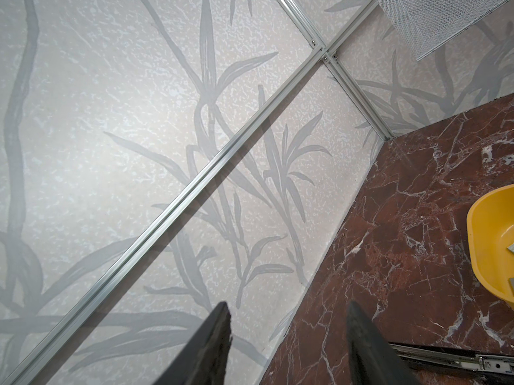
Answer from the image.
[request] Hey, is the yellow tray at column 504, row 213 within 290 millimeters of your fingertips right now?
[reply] no
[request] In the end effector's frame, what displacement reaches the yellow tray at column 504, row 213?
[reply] right by 330 millimeters, down by 93 millimeters, forward by 214 millimeters
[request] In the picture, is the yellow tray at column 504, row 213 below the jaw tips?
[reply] no
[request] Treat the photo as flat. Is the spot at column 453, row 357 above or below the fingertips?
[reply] below
